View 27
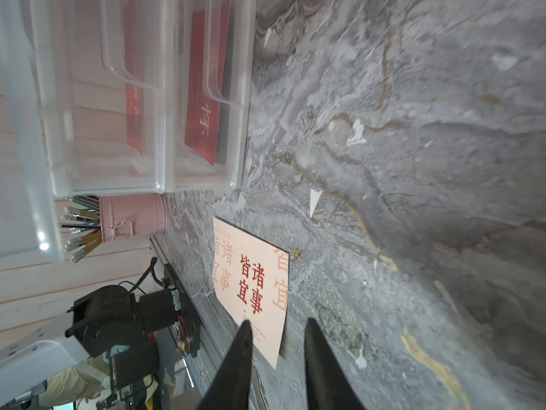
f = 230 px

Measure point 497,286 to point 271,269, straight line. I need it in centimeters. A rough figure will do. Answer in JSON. {"value_cm": 15}
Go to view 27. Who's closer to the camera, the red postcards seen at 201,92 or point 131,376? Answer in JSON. {"value": "red postcards seen at 201,92"}
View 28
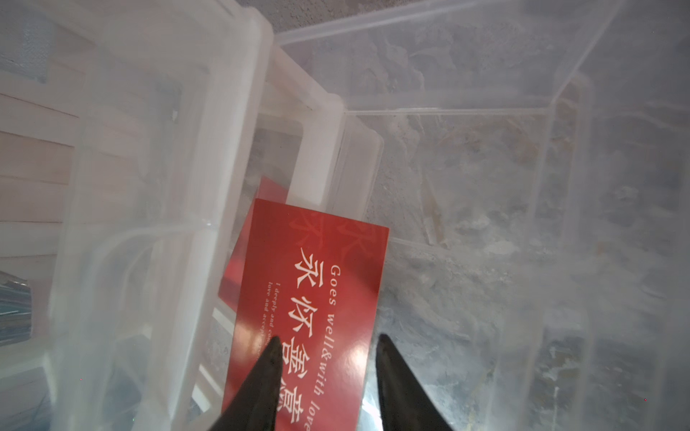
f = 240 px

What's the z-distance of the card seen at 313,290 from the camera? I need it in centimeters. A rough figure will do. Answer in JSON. {"value_cm": 14}
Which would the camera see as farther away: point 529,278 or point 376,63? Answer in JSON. {"value": "point 376,63"}
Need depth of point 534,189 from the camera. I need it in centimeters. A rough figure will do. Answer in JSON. {"value_cm": 15}
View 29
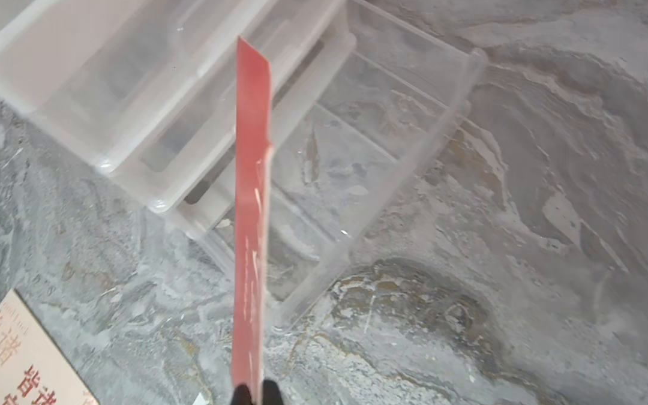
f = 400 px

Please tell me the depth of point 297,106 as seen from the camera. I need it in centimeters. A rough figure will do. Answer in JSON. {"value_cm": 38}
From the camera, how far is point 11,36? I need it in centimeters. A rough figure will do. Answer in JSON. {"value_cm": 13}
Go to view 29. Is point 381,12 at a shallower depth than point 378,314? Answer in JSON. {"value": false}
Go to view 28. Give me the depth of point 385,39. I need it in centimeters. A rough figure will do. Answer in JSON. {"value_cm": 21}
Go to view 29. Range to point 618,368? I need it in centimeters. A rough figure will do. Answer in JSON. {"value_cm": 29}
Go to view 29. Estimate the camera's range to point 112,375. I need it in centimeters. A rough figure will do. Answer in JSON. {"value_cm": 31}
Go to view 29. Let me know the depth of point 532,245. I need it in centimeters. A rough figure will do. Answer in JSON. {"value_cm": 32}
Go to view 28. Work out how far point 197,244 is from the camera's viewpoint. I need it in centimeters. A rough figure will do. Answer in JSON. {"value_cm": 10}
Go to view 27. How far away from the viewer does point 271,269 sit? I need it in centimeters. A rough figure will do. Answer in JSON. {"value_cm": 20}
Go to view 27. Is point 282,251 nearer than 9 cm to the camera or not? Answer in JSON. {"value": false}
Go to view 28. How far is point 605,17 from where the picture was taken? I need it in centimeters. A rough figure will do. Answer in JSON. {"value_cm": 14}
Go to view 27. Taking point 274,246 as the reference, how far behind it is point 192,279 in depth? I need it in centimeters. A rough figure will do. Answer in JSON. {"value_cm": 19}
